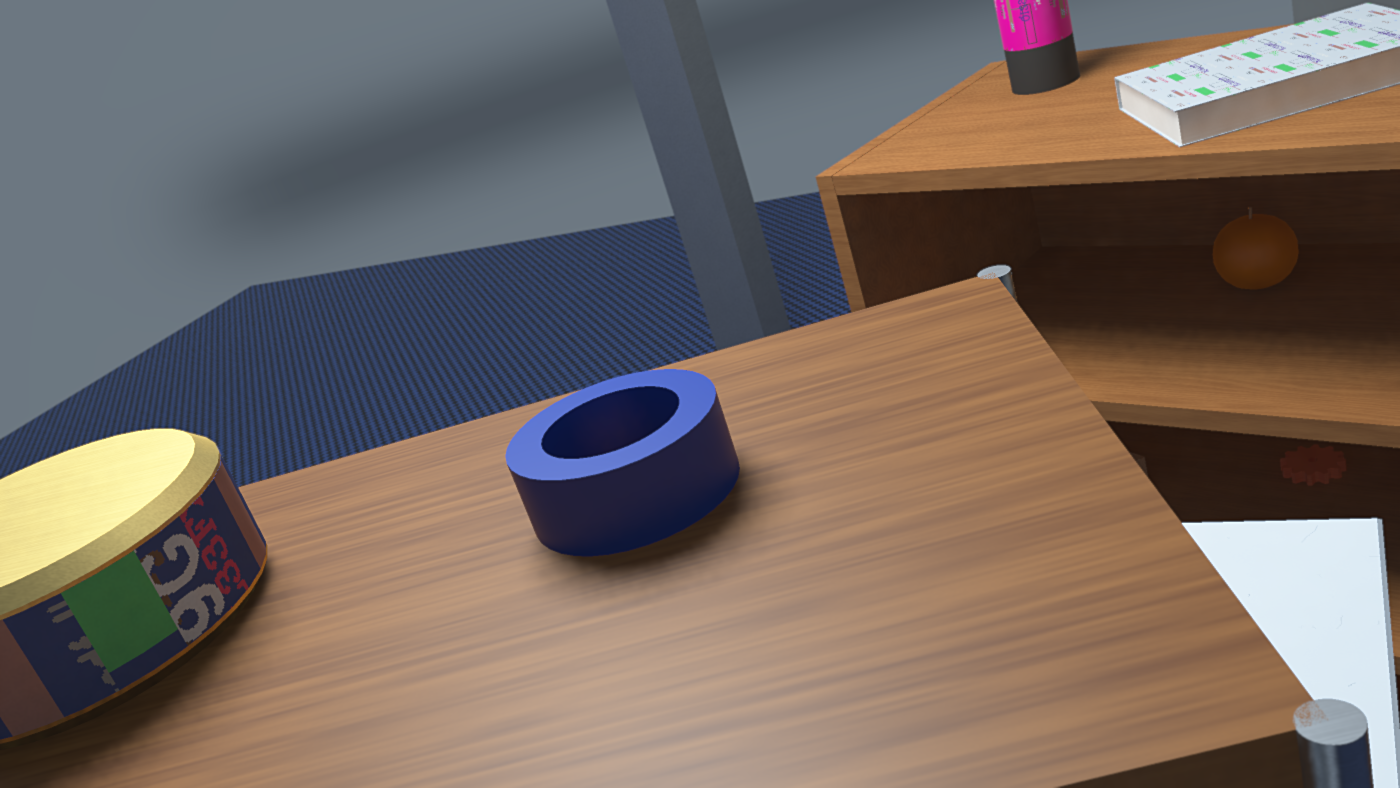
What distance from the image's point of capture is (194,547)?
26.9cm

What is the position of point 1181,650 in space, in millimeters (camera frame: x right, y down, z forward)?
(71, 38, 183)

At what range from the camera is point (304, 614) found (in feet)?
0.900

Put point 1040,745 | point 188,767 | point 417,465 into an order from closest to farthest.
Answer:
point 1040,745
point 188,767
point 417,465

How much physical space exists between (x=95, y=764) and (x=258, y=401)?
4.400 metres

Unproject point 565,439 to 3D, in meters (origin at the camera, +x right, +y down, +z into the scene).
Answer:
(-0.031, 0.010, 0.284)

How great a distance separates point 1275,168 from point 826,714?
0.731 metres

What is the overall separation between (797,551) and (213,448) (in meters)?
0.146

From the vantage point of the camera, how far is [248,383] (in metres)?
4.633

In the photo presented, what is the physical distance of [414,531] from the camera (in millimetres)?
296

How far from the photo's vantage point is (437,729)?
0.220 meters

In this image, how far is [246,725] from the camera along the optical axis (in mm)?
240

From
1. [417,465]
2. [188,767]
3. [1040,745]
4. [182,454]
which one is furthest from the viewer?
[417,465]

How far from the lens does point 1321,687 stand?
0.495 m

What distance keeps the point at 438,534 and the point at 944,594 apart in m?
0.130

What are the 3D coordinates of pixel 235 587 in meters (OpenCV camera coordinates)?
(-0.105, 0.044, 0.279)

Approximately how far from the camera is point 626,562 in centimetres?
25.3

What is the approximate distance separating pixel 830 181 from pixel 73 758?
0.871 metres

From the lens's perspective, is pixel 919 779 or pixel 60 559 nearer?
pixel 919 779

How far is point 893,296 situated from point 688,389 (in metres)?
0.870

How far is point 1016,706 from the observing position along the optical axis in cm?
18.2

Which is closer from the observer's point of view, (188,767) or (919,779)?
(919,779)
